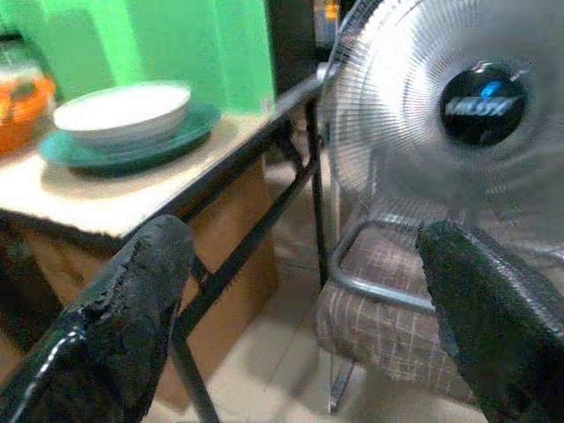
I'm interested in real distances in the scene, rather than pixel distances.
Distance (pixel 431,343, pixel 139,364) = 474 mm.
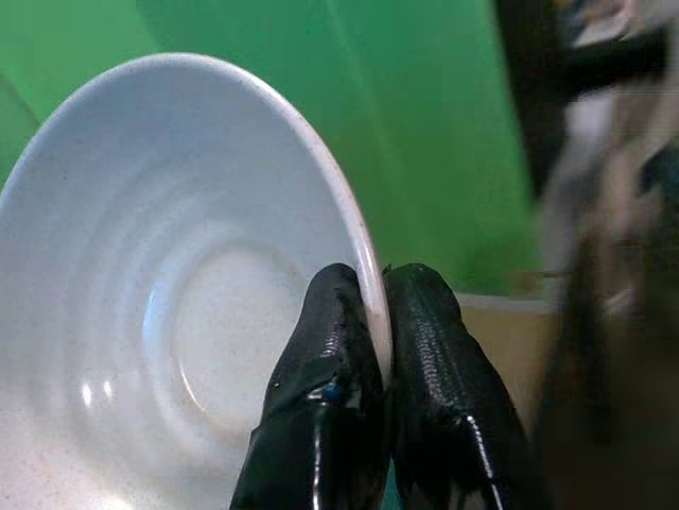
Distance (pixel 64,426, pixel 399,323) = 150 mm.
